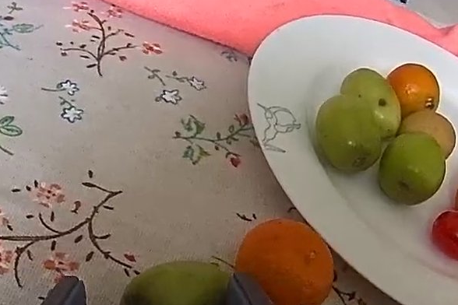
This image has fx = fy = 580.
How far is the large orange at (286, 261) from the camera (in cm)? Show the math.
Actual size ~ 3.4 cm
Endpoints: (250, 229), (327, 298)
Size in the image = sqrt((327 - 250)**2 + (298 - 229)**2) = 103 px
Distance from the camera = focal length * actual size / size in the image = 580 * 3.4 / 103 = 19.1 cm
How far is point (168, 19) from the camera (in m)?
0.288
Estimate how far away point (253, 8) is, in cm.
29.3
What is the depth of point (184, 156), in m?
0.231
